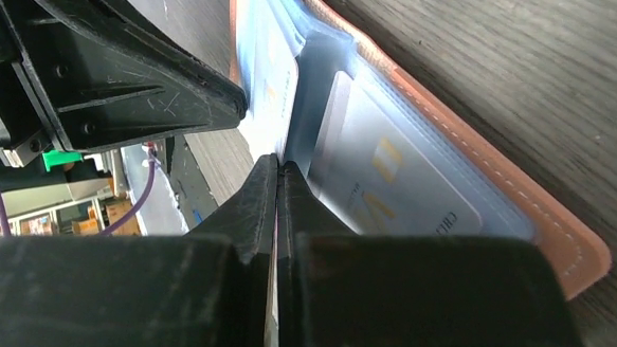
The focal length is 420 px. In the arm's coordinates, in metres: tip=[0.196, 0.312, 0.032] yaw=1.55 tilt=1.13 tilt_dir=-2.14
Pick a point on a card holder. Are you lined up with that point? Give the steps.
Card holder: at (578, 254)
Going straight down, the gripper lands at: (323, 154)
Error right in the picture ~ 0.090 m
Error up in the picture ~ 0.019 m (as if seen from straight overhead; perspective puts the point's pixel below the landing spot)
Picture right, in the arm's axes = (cos(yaw), sin(yaw)) = (cos(1.55), sin(1.55)) = (0.021, 1.000)
Picture up, in the arm's axes = (-sin(yaw), cos(yaw)) = (-1.000, 0.021)
Move = error right * picture right + error up * picture up = 0.090 * (0.021, 1.000) + 0.019 * (-1.000, 0.021) = (-0.017, 0.090) m
Goal = tip + move = (0.196, 0.312) + (-0.017, 0.090) = (0.179, 0.402) m
Distance to move = sqrt((-0.017)**2 + 0.090**2) = 0.092 m
Lined up (within 0.02 m)? 0.092 >= 0.02, so no
